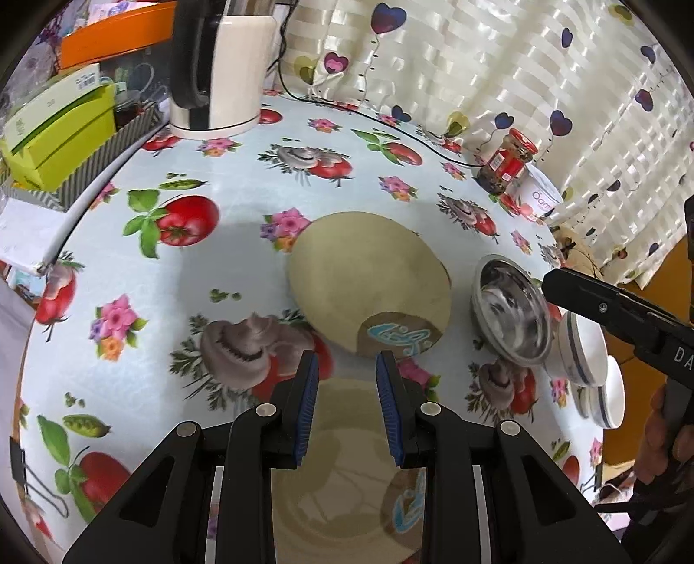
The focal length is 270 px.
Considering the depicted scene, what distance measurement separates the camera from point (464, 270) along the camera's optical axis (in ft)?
0.951

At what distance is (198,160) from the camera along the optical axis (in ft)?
0.843

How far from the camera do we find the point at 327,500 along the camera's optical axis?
0.139 meters

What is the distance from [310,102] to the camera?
41.7 cm

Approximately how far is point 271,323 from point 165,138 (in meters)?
0.316

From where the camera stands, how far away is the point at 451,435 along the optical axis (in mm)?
63

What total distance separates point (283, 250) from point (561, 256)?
0.533 meters

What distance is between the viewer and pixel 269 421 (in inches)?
2.75

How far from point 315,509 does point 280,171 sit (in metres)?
0.327

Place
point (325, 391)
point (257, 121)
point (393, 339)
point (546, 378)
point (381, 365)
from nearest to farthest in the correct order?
point (381, 365) < point (325, 391) < point (393, 339) < point (546, 378) < point (257, 121)

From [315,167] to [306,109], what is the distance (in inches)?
7.85

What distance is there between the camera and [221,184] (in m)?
0.248

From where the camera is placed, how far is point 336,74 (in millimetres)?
389

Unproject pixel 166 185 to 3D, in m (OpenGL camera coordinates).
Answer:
(-0.194, 0.115, -0.227)

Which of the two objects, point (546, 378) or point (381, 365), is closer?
point (381, 365)

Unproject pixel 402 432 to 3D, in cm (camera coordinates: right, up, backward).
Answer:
(1.7, -4.2, -7.0)

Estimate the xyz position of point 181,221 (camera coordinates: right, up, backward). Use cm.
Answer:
(-15.5, 6.7, -21.3)

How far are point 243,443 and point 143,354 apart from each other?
5.97 inches

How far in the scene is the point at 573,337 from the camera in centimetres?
20.6

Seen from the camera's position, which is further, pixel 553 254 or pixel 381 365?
pixel 553 254

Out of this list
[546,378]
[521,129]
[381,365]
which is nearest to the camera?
[381,365]

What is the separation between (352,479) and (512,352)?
170 mm

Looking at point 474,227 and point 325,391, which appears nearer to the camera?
point 325,391
